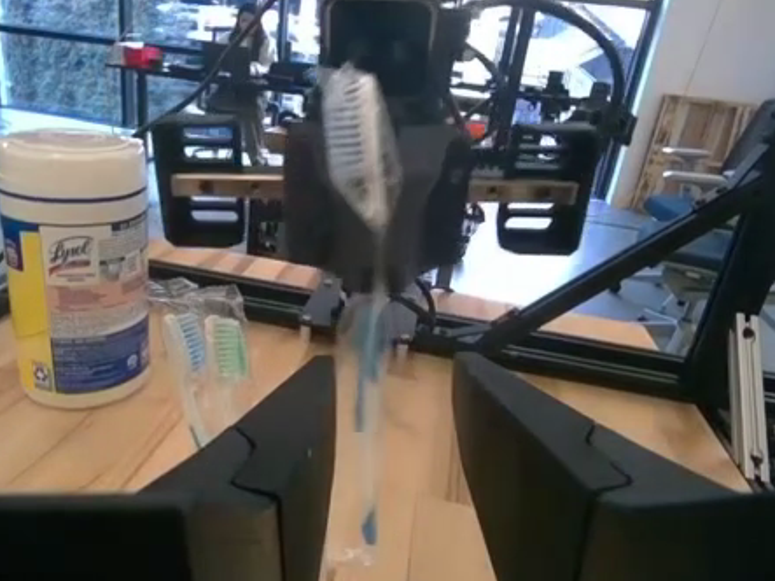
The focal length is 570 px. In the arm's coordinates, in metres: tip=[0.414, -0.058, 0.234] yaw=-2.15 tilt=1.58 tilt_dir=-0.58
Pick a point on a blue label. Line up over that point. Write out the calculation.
Blue label: pixel (97, 361)
Where the gripper would land: below the picture
Error right in the picture ≈ -0.192 m
Error up in the picture ≈ 0.313 m
Picture right, in the arm's axes = (cos(yaw), sin(yaw)) = (cos(-2.15), sin(-2.15)) = (-0.547, -0.837)
Picture up, in the arm's axes = (-sin(yaw), cos(yaw)) = (0.837, -0.547)
Move = error right × picture right + error up × picture up = -0.192 × (-0.547, -0.837) + 0.313 × (0.837, -0.547) = (0.367, -0.011) m
Target = tip + move = (0.414, -0.058) + (0.367, -0.011) = (0.781, -0.069) m
Length of the move = √(0.367² + (-0.011)²) = 0.367 m
Lined up before the move (within 0.02 m)? 0.367 ≥ 0.02, so no
